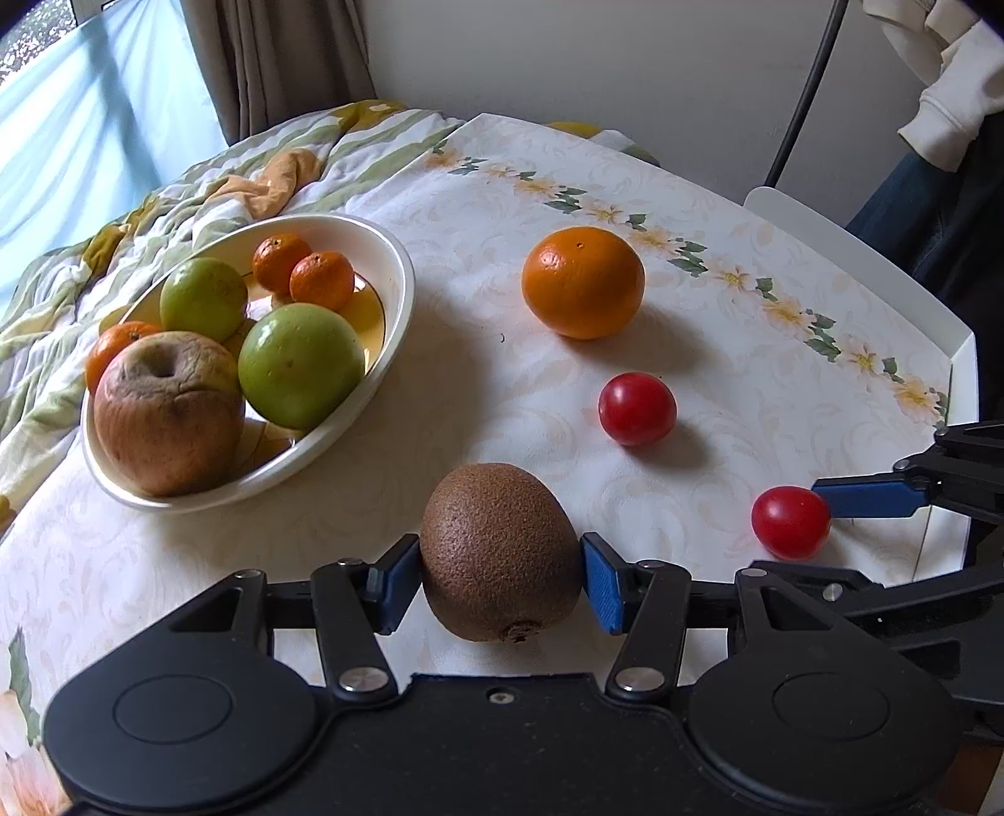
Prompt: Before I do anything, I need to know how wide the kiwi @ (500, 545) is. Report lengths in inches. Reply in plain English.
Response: To grasp the kiwi @ (500, 545), the gripper must open about 1.8 in.

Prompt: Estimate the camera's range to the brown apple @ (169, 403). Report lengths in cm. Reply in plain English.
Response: The brown apple @ (169, 403) sits 13.7 cm from the camera.

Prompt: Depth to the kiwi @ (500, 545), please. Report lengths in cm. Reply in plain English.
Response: In this image, the depth of the kiwi @ (500, 545) is roughly 12.6 cm.

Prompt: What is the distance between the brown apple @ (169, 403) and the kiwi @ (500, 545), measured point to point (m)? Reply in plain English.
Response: Taking depth into account, the brown apple @ (169, 403) and the kiwi @ (500, 545) are 0.127 m apart.

